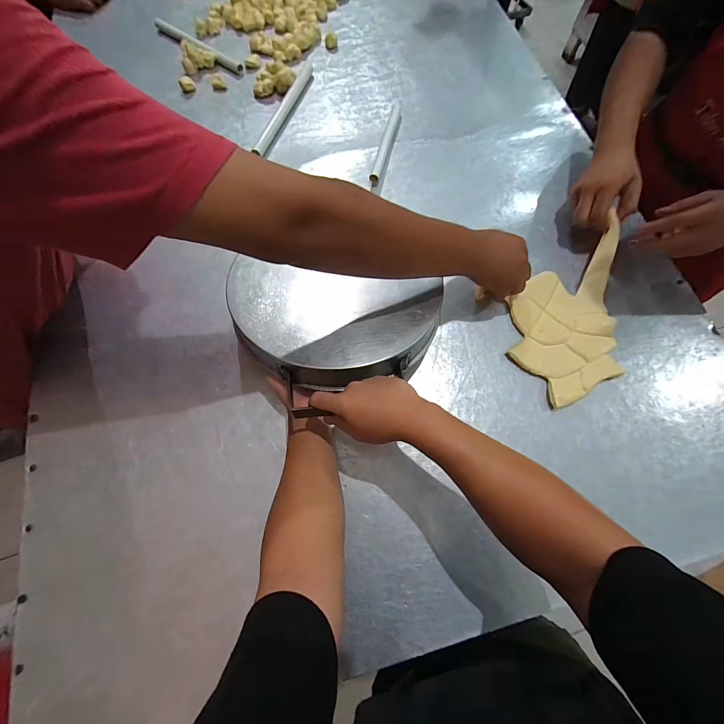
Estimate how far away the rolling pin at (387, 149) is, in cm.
69.1
